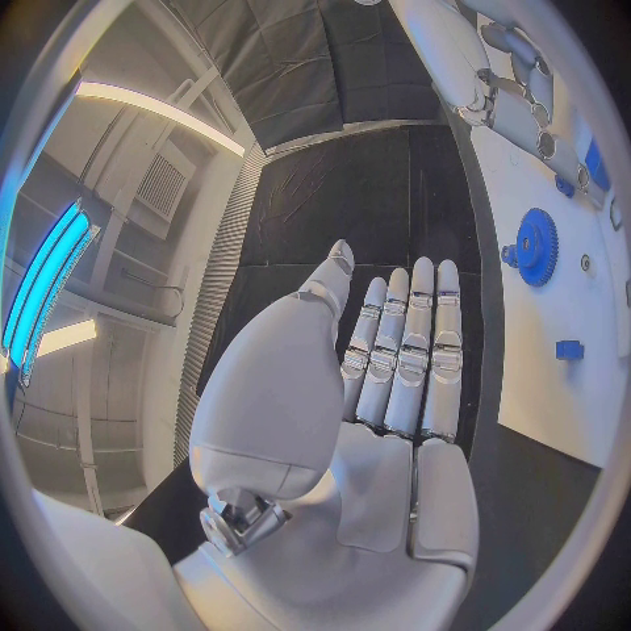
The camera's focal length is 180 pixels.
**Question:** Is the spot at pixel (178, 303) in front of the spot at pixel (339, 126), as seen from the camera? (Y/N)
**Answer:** N.

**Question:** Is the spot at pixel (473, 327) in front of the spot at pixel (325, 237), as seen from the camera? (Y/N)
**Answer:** Y.

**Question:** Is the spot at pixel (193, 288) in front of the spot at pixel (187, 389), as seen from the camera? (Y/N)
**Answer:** N.

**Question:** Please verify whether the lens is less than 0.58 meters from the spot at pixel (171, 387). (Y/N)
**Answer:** N.

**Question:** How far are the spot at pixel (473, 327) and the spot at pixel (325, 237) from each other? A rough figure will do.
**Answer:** 0.70 meters.

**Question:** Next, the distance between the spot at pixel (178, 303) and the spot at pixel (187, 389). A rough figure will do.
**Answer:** 0.66 meters.

